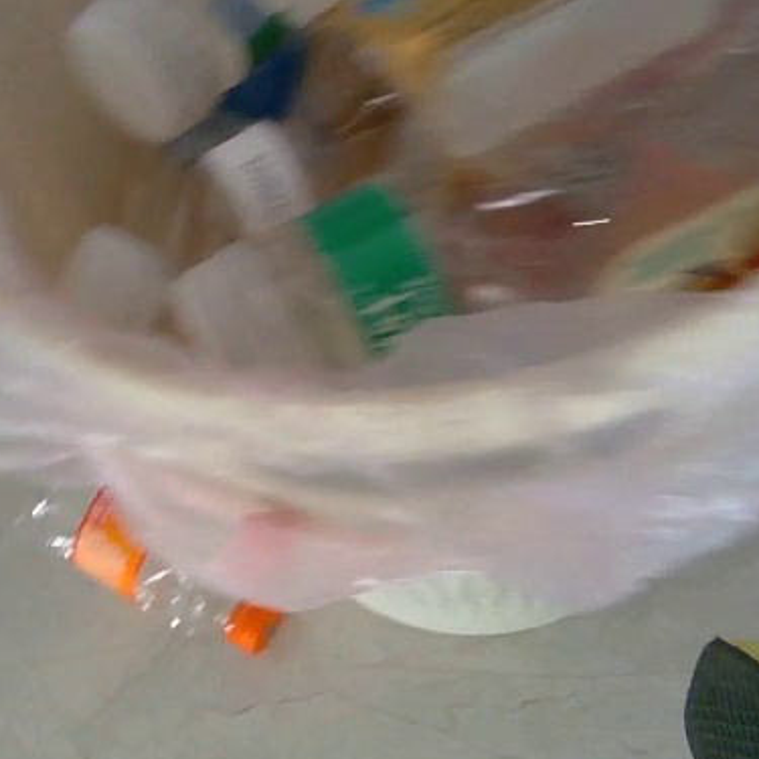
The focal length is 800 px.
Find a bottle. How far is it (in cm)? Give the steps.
Position in the image: (110, 555)
Endpoints: (82, 522), (264, 651)
Apparent size = √((264 - 82)² + (651 - 522)²) = 223 px
True size ≈ 11.4 cm
Depth = focal length × true size / apparent size = 800 × 11.4 / 223 = 40.9 cm
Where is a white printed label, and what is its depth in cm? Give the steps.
Position in the image: (258, 171)
Endpoints: (229, 199), (298, 158)
Apparent size = √((298 - 229)² + (199 - 158)²) = 80 px
True size ≈ 2.1 cm
Depth = focal length × true size / apparent size = 800 × 2.1 / 80 = 21.0 cm
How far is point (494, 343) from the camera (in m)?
0.132
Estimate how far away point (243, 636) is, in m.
0.396
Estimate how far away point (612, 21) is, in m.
0.171
